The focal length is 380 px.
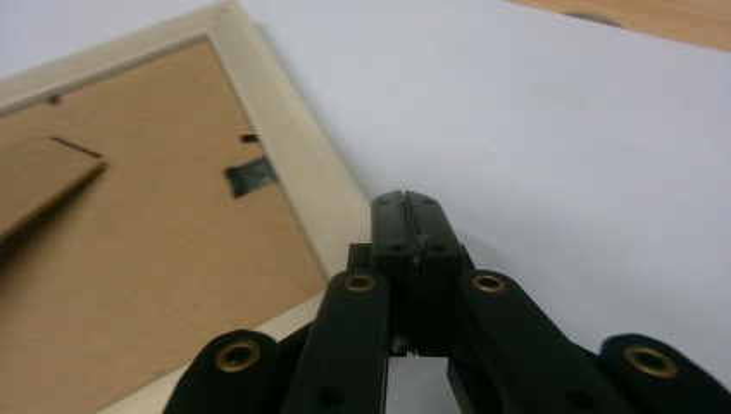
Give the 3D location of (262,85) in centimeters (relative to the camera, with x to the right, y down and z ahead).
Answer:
(-5.2, -6.2, 19.3)

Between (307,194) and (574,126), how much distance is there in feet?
0.392

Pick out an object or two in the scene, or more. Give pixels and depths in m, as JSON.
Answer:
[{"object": "backing board", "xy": [156, 259], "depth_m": 0.139}]

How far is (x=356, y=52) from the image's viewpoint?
0.203 meters

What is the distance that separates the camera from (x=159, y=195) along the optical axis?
6.42 inches

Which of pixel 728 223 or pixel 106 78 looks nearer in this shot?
pixel 728 223

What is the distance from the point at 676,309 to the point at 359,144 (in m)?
0.130

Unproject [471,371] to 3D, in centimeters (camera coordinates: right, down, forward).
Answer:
(2.0, 3.0, 6.9)

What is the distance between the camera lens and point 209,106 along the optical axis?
0.189 m

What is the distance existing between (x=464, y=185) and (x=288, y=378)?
11.3cm

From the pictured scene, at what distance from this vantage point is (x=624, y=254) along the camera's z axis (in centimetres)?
13.2

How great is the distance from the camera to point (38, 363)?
0.116 meters

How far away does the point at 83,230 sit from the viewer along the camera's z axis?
0.514 ft

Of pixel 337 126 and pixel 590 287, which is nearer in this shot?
pixel 590 287

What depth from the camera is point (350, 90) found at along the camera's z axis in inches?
7.38

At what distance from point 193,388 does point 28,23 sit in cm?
31.8

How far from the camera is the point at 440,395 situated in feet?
0.364

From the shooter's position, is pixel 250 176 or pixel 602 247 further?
pixel 250 176
